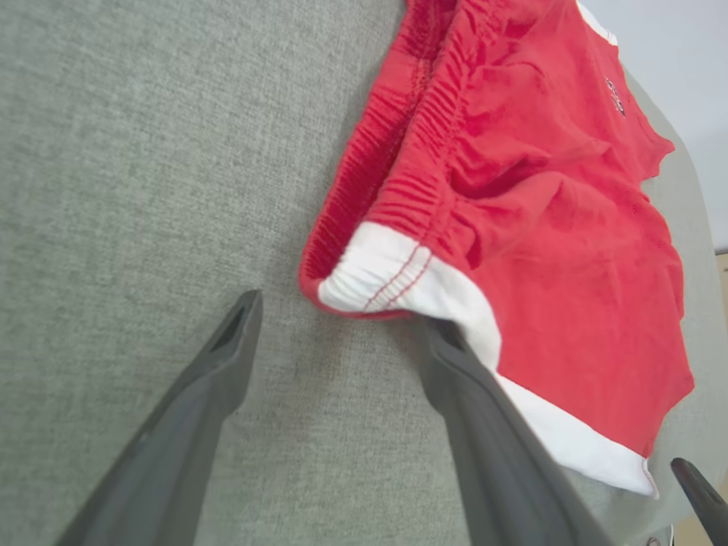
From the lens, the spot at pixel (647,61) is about 22.8 in away.
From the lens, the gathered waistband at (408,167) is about 3.8 in away.
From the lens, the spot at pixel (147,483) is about 2.2 in away.
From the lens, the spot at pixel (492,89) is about 5.5 in away.
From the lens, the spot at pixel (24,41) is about 2.8 in away.
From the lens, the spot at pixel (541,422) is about 6.6 in away.
